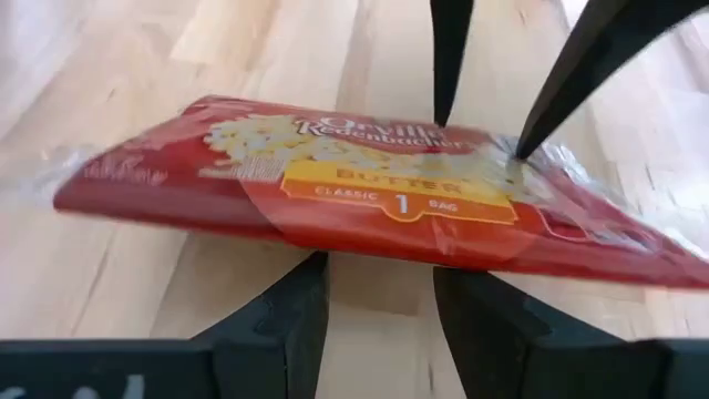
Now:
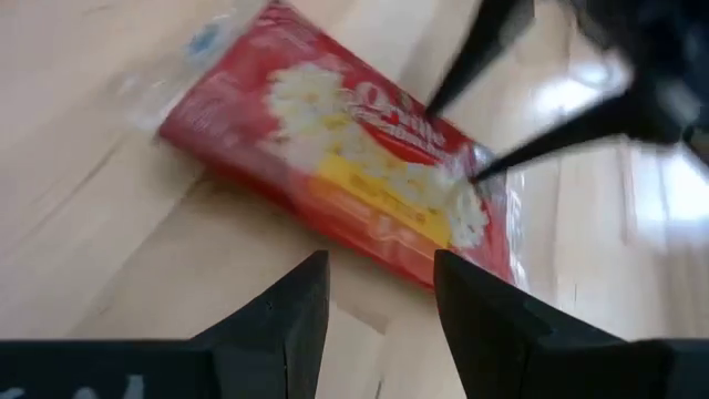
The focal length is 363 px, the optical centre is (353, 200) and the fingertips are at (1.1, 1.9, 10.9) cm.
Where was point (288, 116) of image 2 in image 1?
[233, 148]
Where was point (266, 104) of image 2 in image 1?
[202, 145]
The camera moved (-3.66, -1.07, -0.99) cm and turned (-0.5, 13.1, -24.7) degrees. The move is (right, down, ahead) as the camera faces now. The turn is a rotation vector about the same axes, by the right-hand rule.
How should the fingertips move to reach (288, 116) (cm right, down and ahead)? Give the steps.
Match in image 1: (233, 148)
Lens distortion: small
Without the rotation = (233, 148) rotated by (0.5, -13.1, 24.7) degrees = (173, 71)
Parallax in x = 173 − 288 = -115 px
Pixels from centre = 173 − 353 = -180 px
Depth = (focal length × move right − pixels from centre × move ahead) / parallax = (363 × (-3.66) − (-180) × (-0.99)) / (-115) = (-1328.58 − 178.2) / (-115) = -1506.78 / (-115) = 13.1 cm
Right of the camera = (x − centre x) × depth / focal length = (288 − 353) × 13.1 / 363 = -2.3 cm
Down from the camera = (y − centre y) × depth / focal length = (116 − 200) × 13.1 / 363 = -3.0 cm
Offset = (right, down, depth) − fingertips = (-2.3, -3.0, 13.1) − (1.1, 1.9, 10.9) = (-3.4, -4.9, 2.2) cm
Between the fingers? no
